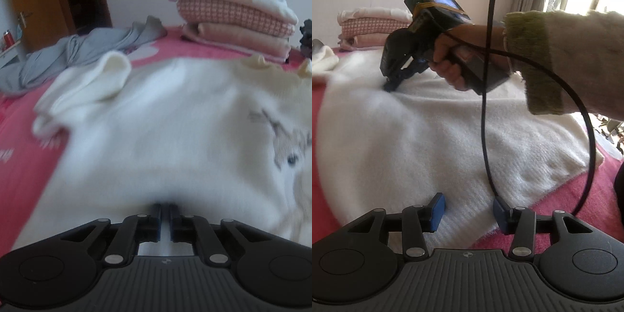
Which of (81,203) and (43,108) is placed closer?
(81,203)

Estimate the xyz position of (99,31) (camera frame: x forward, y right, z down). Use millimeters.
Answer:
(405, -165, -355)

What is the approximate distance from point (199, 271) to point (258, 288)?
0.070ft

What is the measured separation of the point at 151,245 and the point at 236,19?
0.44 meters

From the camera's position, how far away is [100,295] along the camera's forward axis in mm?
39

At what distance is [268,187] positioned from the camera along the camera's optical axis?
0.436 ft

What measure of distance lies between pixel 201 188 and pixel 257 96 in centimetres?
16.2

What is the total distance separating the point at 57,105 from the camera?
0.643 feet

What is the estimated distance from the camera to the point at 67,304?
32mm

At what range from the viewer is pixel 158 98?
222 mm

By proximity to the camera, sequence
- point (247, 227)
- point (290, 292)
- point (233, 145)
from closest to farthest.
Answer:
point (290, 292)
point (247, 227)
point (233, 145)

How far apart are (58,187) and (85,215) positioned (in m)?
0.04

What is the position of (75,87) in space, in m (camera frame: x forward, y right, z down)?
(0.209, -0.108, -0.092)

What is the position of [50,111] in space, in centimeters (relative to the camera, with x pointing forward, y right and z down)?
(19.4, -13.4, -5.7)

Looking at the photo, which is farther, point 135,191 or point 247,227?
point 135,191

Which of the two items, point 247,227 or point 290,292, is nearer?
point 290,292

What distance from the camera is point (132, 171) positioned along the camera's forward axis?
16.5 cm

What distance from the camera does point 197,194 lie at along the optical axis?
143mm

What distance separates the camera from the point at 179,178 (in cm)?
15.5

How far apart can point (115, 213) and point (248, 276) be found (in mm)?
120

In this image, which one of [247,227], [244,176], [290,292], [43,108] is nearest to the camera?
[290,292]

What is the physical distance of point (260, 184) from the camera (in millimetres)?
136

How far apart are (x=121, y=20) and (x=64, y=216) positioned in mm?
1812
